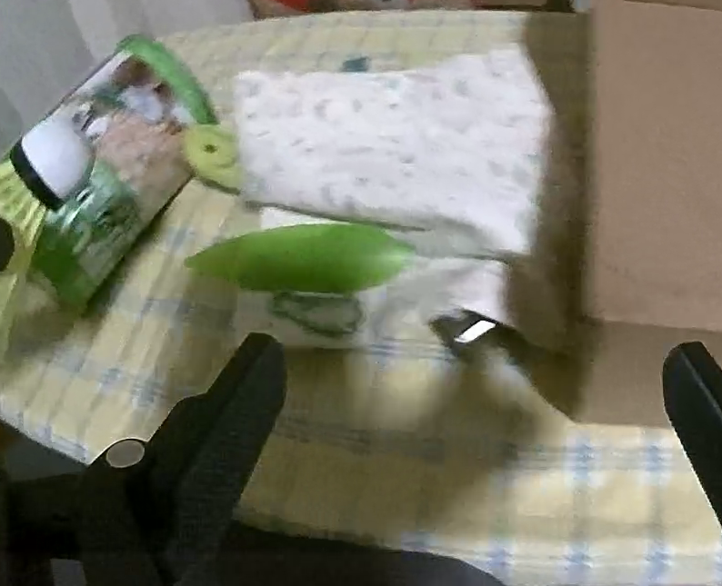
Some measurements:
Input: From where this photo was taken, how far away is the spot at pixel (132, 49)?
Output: Looks like 11.7 in.
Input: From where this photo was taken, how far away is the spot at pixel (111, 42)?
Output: Around 18.8 in.
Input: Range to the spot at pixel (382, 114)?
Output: Roughly 10.5 in from the viewpoint.
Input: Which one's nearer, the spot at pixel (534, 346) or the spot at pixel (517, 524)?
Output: The closer one is the spot at pixel (517, 524).
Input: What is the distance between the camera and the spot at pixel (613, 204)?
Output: Approximately 6.3 in.
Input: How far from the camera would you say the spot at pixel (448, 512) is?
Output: The camera is 8.2 in from the spot at pixel (448, 512).
